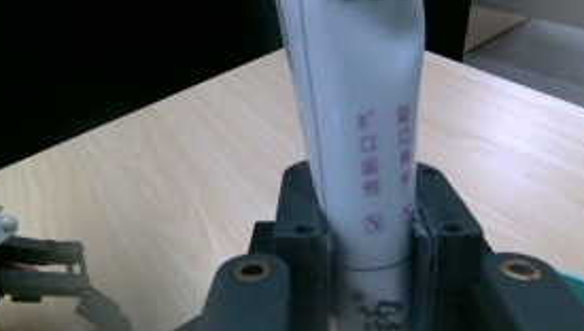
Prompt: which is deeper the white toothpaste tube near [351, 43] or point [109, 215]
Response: point [109, 215]

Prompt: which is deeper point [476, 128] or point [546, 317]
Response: point [476, 128]

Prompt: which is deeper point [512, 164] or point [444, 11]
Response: point [444, 11]

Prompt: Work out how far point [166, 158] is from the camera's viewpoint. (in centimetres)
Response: 48.5 cm

